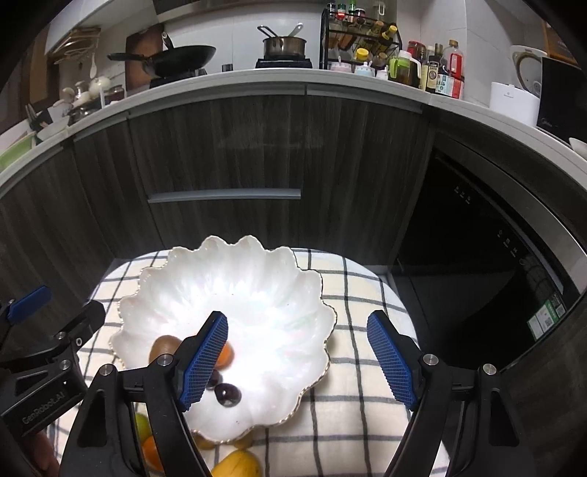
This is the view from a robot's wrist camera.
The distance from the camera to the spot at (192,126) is 560 millimetres.
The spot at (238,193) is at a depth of 726 millimetres.
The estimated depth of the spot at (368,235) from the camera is 845 millimetres.
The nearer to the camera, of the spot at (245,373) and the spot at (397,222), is the spot at (245,373).
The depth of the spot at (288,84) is 495 millimetres.
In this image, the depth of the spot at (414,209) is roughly 720 millimetres.
